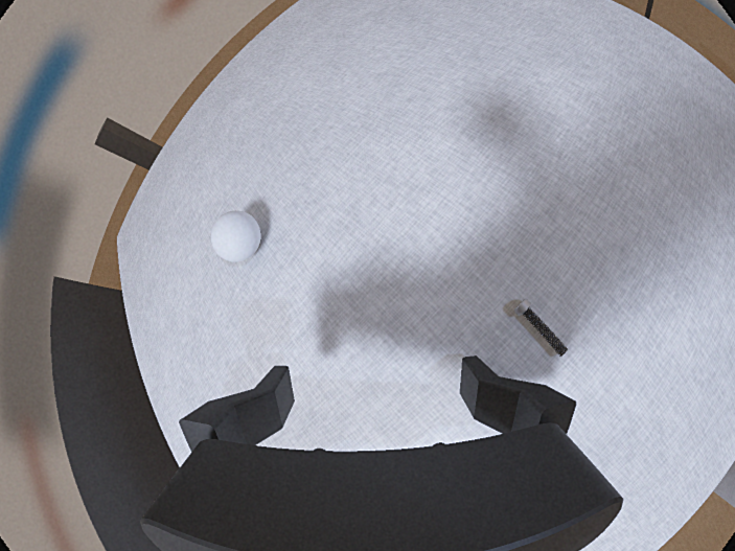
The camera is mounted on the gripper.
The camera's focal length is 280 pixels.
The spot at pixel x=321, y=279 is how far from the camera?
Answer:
18.2 cm
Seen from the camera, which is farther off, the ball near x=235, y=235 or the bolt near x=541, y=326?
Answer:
the ball
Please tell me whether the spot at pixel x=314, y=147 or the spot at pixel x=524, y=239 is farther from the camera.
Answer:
the spot at pixel x=314, y=147
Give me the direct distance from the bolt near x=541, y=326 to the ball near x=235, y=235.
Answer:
19.7 cm
